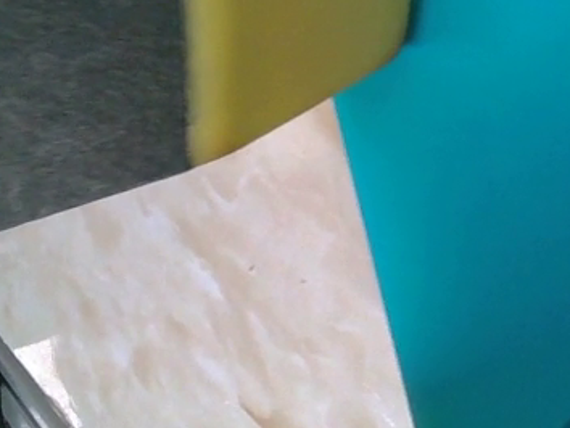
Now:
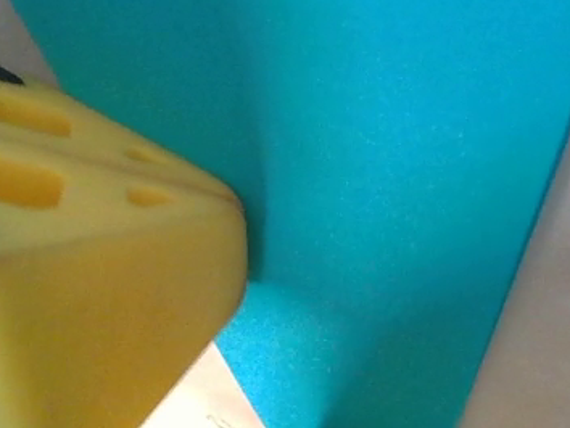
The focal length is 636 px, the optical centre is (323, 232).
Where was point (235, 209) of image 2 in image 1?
moved
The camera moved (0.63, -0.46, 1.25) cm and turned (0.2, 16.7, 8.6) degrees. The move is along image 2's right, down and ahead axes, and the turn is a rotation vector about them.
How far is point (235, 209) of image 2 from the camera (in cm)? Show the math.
In image 1: it moved, so can't triangulate
Estimated depth ≈ 7.9 cm
